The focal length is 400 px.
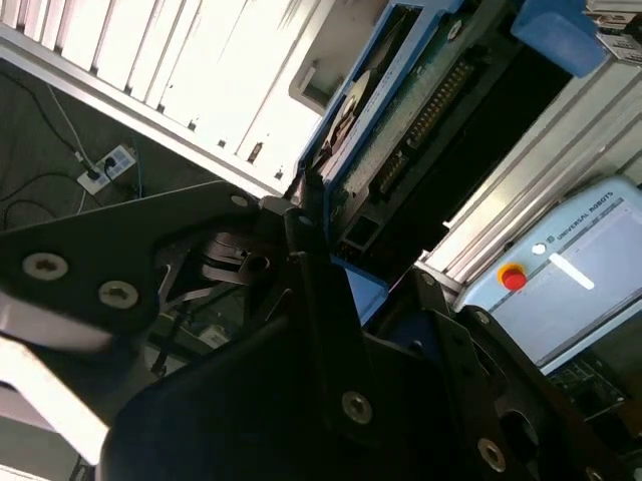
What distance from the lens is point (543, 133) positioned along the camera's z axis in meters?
0.475

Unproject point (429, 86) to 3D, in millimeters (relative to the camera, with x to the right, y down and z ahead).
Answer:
(30, -42, 109)

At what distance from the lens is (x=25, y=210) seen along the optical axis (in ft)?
4.910

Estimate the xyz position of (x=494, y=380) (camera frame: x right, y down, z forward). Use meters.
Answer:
(0.047, 0.038, 0.105)

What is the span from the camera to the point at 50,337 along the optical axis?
6.2 cm

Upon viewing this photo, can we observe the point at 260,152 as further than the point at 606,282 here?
No

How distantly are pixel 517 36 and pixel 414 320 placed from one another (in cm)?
7.4

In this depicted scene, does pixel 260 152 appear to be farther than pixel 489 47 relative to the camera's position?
Yes

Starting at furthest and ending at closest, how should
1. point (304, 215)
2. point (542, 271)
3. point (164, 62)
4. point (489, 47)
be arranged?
point (542, 271), point (164, 62), point (304, 215), point (489, 47)

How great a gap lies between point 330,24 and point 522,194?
0.321 meters

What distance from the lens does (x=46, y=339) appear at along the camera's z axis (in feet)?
0.204

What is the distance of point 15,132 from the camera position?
4.410 ft

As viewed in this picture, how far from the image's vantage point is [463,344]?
9.6 centimetres

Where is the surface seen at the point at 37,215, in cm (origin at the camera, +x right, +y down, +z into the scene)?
(-107.9, -8.7, 151.0)

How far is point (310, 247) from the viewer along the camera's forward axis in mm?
104

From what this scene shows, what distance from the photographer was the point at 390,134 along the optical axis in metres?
0.121

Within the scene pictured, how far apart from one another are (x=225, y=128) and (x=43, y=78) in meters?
0.210

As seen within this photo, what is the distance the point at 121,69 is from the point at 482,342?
1.586 ft

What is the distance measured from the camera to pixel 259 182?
1.702 feet

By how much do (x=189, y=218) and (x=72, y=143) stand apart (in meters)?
1.542

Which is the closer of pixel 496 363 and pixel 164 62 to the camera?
pixel 496 363

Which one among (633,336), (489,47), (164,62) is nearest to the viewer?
(489,47)

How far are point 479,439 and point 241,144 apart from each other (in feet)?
1.524
